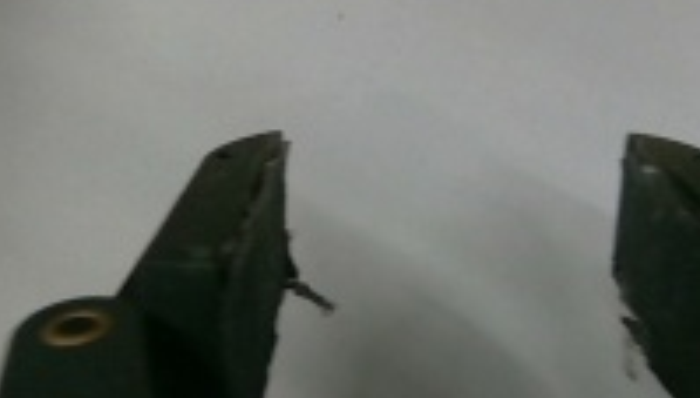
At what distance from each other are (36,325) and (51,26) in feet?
0.367

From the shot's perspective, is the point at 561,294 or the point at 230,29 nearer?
the point at 561,294

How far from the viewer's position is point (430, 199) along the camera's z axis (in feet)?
0.458

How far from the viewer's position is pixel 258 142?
98 millimetres

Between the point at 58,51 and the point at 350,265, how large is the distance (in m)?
0.079

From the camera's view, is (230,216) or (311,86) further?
(311,86)

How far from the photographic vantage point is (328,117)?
149 millimetres

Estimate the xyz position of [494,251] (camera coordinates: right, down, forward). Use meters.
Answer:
(0.025, 0.009, 0.134)

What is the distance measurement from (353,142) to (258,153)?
0.054 metres

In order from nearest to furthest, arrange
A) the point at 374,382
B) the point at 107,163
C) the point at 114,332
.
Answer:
the point at 114,332, the point at 374,382, the point at 107,163

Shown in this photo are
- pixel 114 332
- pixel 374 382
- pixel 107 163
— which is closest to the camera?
pixel 114 332

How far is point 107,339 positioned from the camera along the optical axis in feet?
0.218

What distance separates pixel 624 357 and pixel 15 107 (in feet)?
0.402

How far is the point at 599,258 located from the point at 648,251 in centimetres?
4.3

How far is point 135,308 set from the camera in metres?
0.071

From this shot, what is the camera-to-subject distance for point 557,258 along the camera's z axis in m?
0.133

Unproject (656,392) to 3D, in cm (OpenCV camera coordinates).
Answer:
(4.9, 3.1, 12.1)

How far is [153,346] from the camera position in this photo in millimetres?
72

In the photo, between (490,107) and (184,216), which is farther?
(490,107)

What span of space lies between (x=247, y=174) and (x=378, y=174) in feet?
0.186

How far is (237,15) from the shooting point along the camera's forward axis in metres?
0.163

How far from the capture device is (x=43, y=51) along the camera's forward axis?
6.31 inches

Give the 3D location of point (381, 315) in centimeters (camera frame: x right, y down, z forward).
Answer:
(0.5, 1.9, 12.9)
